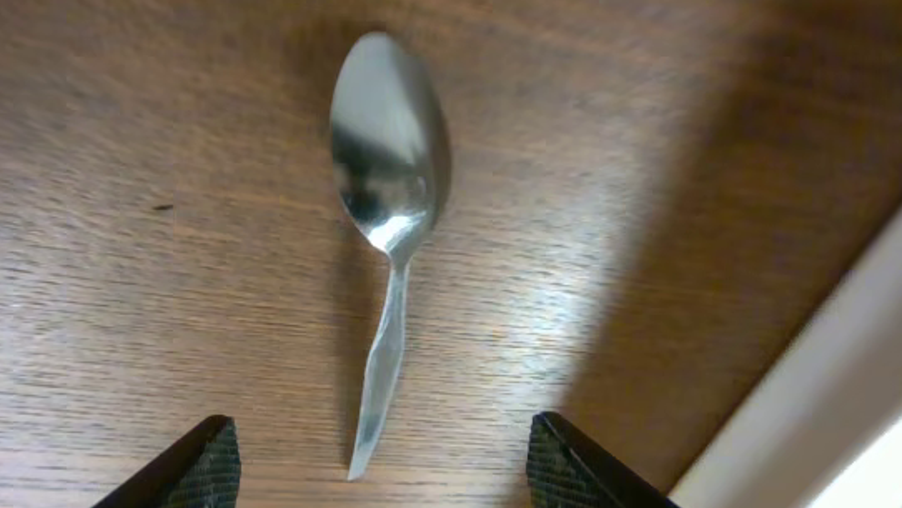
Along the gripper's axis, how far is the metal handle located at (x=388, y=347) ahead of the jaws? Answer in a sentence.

Ignoring sideways offset, the metal handle located at (x=388, y=347) is ahead of the fingertips along the gripper's pointing direction by 2.0 in.

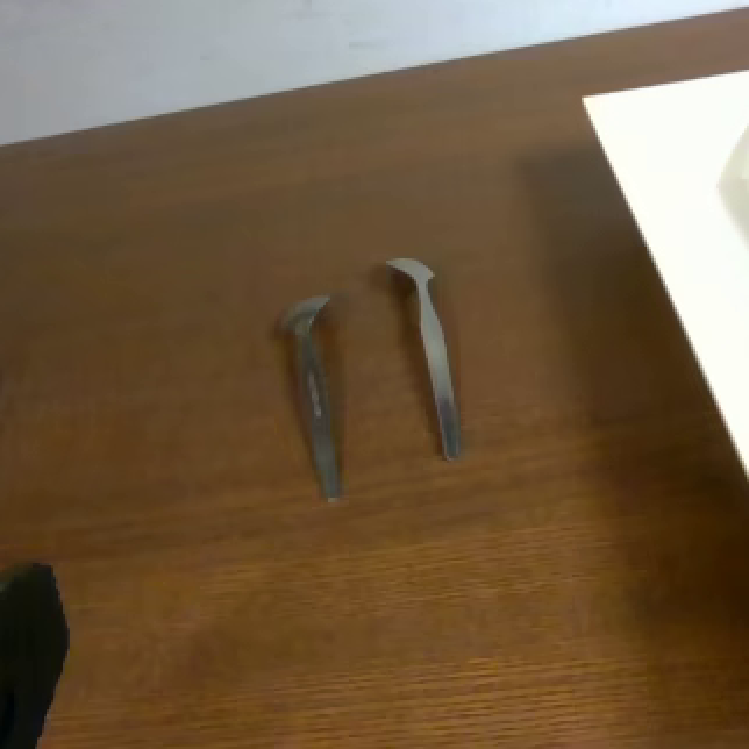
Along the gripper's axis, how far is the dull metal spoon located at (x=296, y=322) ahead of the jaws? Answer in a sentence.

Ignoring sideways offset, the dull metal spoon located at (x=296, y=322) is ahead of the fingertips along the gripper's pointing direction by 10.6 in.

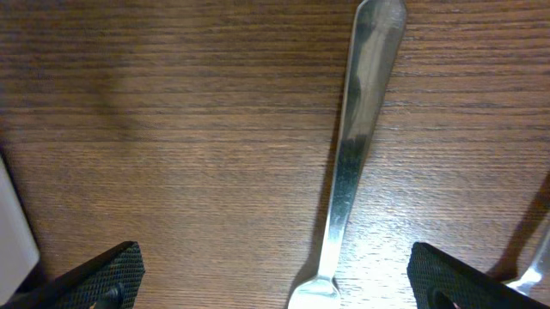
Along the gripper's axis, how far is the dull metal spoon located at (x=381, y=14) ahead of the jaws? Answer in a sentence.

Ignoring sideways offset, the dull metal spoon located at (x=381, y=14) is ahead of the fingertips along the gripper's pointing direction by 1.7 in.

